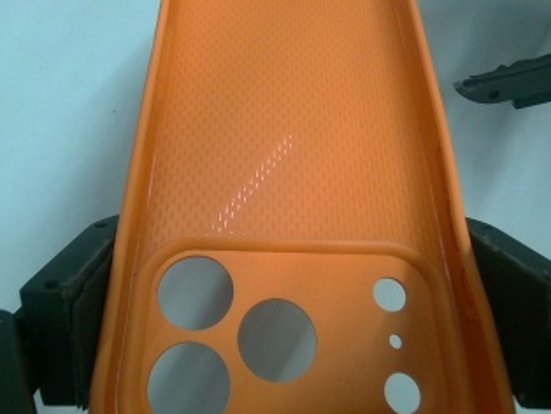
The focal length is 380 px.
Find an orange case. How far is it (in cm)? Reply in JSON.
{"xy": [292, 176], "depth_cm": 8.7}
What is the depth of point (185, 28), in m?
0.104
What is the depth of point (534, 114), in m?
0.189
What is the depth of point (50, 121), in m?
0.168
